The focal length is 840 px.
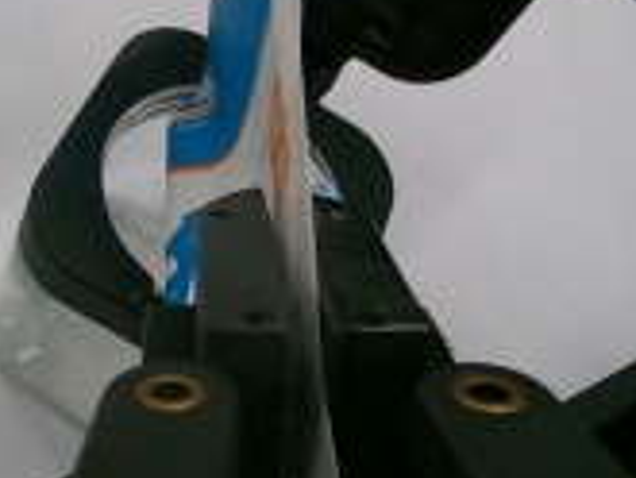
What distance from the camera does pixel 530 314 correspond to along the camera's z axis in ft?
1.059

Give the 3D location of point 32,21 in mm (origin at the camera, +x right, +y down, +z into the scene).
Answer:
(-99, -76, 280)

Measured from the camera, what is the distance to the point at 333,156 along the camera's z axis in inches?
8.01

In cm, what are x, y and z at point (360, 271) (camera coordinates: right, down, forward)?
(0.4, 0.4, 9.5)

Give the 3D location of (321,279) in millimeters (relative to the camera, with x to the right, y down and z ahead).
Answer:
(0, 4, 92)

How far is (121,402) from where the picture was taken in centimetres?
7.2

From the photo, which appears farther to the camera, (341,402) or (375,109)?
(375,109)

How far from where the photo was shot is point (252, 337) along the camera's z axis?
8.1 cm

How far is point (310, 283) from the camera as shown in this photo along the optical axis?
0.092 m

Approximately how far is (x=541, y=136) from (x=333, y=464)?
31.0 centimetres

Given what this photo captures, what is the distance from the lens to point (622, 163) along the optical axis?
386 mm

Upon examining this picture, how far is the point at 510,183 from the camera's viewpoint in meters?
0.350

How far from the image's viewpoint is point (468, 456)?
6.7 cm

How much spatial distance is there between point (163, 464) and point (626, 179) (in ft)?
1.152

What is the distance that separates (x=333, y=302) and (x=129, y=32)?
0.235m

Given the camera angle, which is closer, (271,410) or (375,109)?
(271,410)

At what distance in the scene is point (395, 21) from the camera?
20.0 centimetres

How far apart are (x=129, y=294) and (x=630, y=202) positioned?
272 mm

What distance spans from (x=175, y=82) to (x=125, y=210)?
3.5cm
